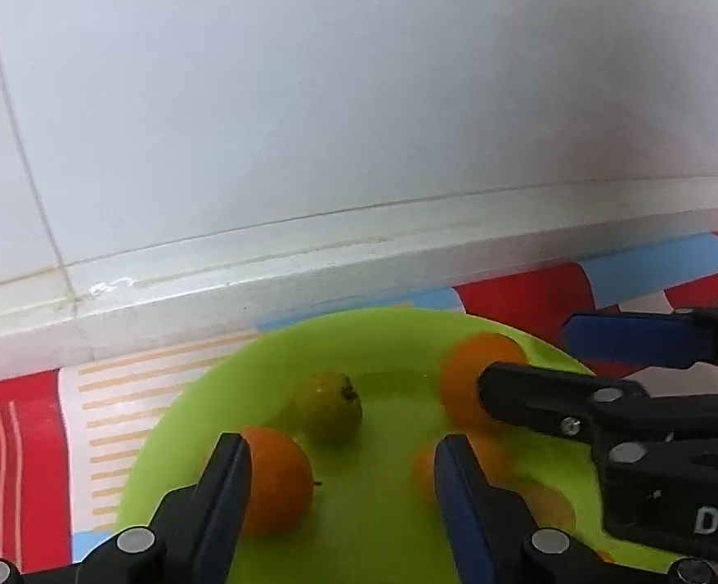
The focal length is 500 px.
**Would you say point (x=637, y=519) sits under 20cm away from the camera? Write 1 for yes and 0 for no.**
1

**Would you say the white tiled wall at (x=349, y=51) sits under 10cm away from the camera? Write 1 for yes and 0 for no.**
0

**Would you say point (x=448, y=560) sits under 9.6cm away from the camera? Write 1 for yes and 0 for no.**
0

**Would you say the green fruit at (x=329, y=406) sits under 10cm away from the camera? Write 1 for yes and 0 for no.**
0

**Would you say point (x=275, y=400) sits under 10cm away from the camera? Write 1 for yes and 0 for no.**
0

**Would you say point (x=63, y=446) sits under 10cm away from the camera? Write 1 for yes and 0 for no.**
0

